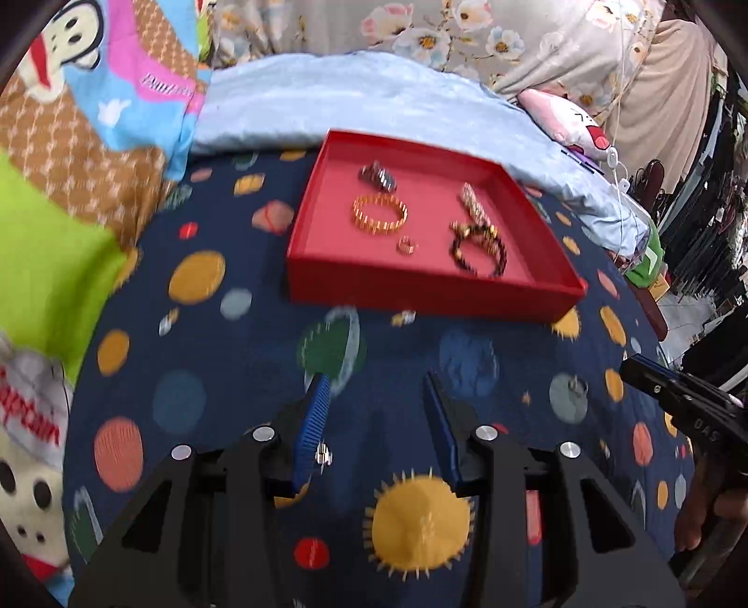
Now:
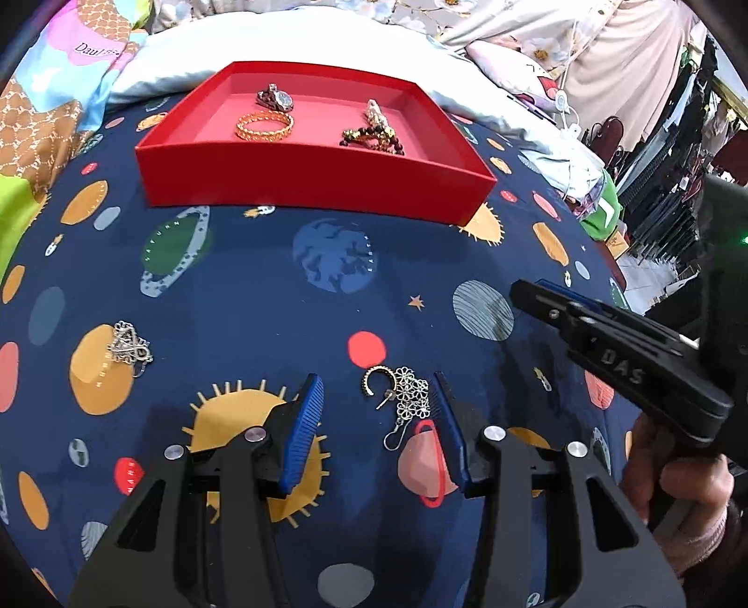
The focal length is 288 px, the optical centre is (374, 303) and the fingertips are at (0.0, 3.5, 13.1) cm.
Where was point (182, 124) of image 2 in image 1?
[312, 220]
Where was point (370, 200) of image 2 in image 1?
[493, 312]
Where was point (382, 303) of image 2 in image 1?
[504, 401]
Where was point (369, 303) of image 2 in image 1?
[495, 402]
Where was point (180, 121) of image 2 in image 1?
[311, 218]
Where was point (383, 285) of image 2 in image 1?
[503, 385]
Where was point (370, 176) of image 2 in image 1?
[492, 296]
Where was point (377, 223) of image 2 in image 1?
[495, 330]
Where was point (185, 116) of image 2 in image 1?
[313, 210]
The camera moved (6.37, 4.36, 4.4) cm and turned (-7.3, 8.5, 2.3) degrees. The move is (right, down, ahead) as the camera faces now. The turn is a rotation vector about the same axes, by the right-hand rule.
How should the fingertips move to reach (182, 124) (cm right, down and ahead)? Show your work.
Match in image 1: (312, 220)
Lens distortion: too large to triangulate
Depth ≈ 15.9 cm
Right of the camera ≈ -15.5 cm
Down from the camera ≈ -14.4 cm
From the fingertips = (right, down, depth) − fingertips = (-15.5, -14.4, 15.9) − (0.0, 3.5, 13.1) = (-15.5, -17.9, 2.8) cm
Between the fingers? no
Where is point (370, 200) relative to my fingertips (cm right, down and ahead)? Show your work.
Match in image 1: (493, 312)
Lens distortion: too large to triangulate
Depth ≈ 18.3 cm
Right of the camera ≈ -0.2 cm
Down from the camera ≈ -6.8 cm
From the fingertips = (right, down, depth) − fingertips = (-0.2, -6.8, 18.3) − (0.0, 3.5, 13.1) = (-0.2, -10.3, 5.2) cm
Between the fingers? no
